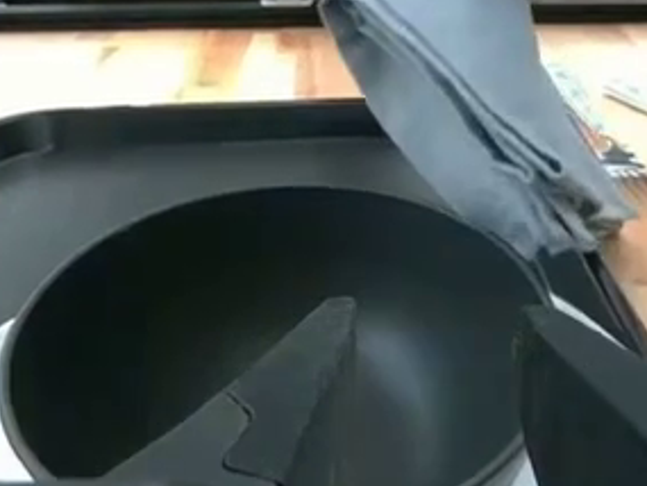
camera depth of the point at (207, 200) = 26.0 centimetres.
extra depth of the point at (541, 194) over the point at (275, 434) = 22.1 centimetres.
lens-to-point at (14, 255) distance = 39.5 centimetres.
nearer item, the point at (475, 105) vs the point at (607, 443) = The point at (607, 443).
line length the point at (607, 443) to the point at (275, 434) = 3.4 centimetres.
